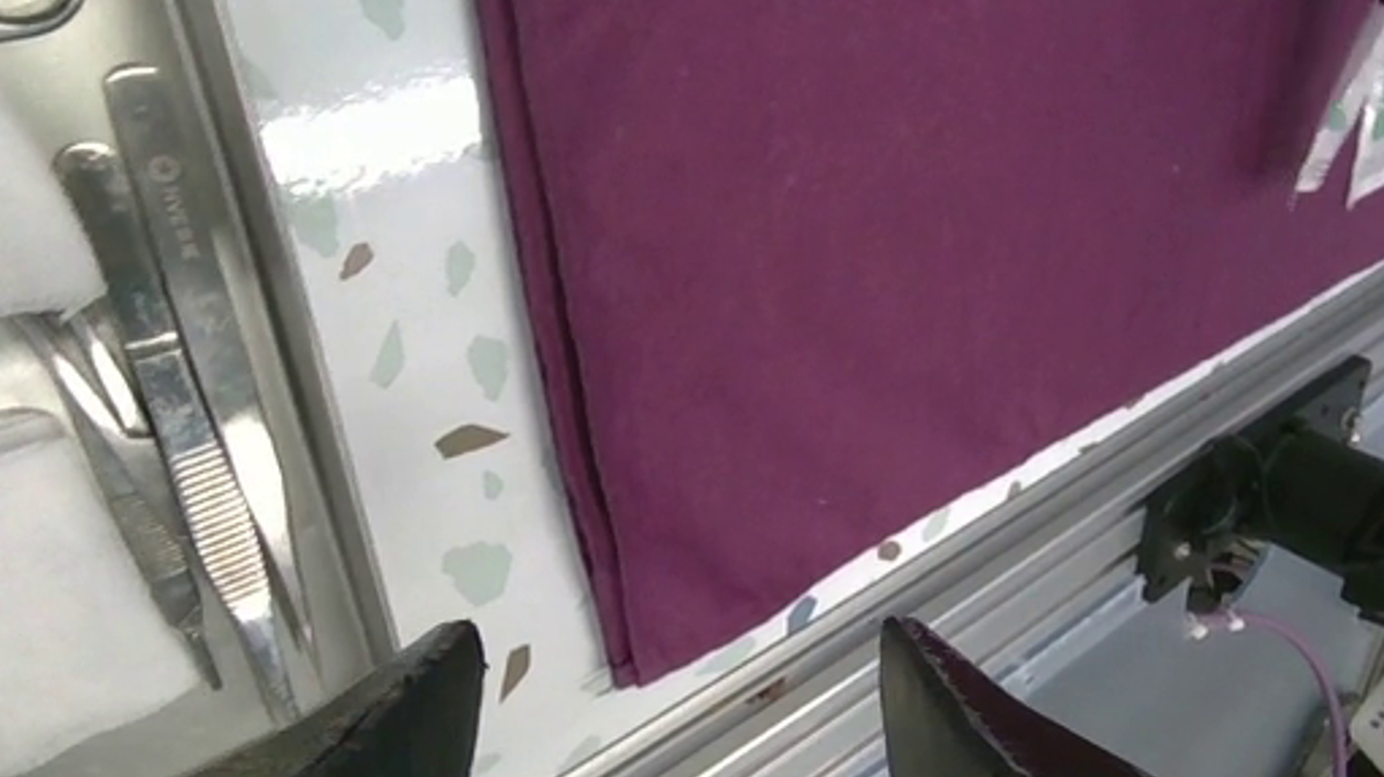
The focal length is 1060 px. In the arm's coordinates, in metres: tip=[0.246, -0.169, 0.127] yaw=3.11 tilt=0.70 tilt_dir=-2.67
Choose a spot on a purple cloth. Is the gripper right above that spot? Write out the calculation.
Purple cloth: pixel (905, 109)
Where the gripper would land: (376, 346)
Gap right in the picture ~ 0.154 m
Gap up in the picture ~ 0.032 m
Picture right, in the arm's axes = (cos(yaw), sin(yaw)) = (cos(3.11), sin(3.11)) = (-1.000, 0.032)
Picture up, in the arm's axes = (-sin(yaw), cos(yaw)) = (-0.032, -1.000)
Move = gap right * picture right + gap up * picture up = 0.154 * (-1.000, 0.032) + 0.032 * (-0.032, -1.000) = (-0.155, -0.027) m
Target = tip + move = (0.246, -0.169) + (-0.155, -0.027) = (0.091, -0.196) m
Length of the move = sqrt((-0.155)**2 + (-0.027)**2) = 0.157 m
Lined up (within 0.02 m)? 0.157 >= 0.02, so no
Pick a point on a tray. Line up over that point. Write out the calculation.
Tray: pixel (142, 1)
Where the gripper would land: (376, 346)
Gap right in the picture ~ -0.030 m
Gap up in the picture ~ 0.072 m
Picture right, in the arm's axes = (cos(yaw), sin(yaw)) = (cos(3.11), sin(3.11)) = (-1.000, 0.032)
Picture up, in the arm's axes = (-sin(yaw), cos(yaw)) = (-0.032, -1.000)
Move = gap right * picture right + gap up * picture up = -0.030 * (-1.000, 0.032) + 0.072 * (-0.032, -1.000) = (0.028, -0.073) m
Target = tip + move = (0.246, -0.169) + (0.028, -0.073) = (0.274, -0.242) m
Length of the move = sqrt(0.028**2 + (-0.073)**2) = 0.078 m
Lined up to begin with (within 0.02 m)? 0.078 >= 0.02, so no
